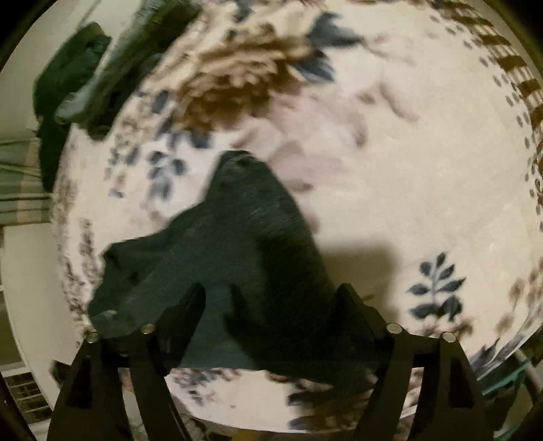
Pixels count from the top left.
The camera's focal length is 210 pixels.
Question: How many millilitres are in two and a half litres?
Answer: 2,500 millilitres

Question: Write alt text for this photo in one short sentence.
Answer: A black gripper reaches toward a crumpled dark cloth on a floral-patterned fabric.

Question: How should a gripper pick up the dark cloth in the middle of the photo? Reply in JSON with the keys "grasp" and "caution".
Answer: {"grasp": "pinch a raised fold or an edge of the cloth and lift slowly", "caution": "avoid catching the patterned fabric underneath"}

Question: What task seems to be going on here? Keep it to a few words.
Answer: Handling or folding a dark garment

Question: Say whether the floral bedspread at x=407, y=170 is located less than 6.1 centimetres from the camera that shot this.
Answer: no

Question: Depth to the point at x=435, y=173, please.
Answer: 11.5 centimetres

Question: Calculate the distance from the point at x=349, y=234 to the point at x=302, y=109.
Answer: 10.8 centimetres

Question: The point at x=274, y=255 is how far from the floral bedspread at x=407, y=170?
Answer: 12.0 centimetres

